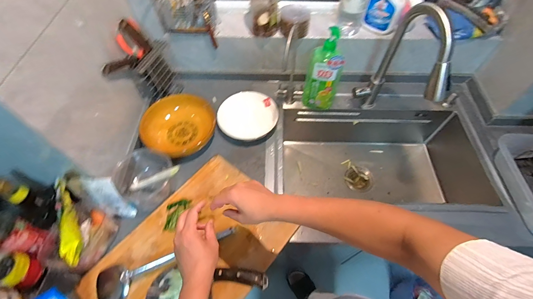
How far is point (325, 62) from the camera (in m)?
0.79
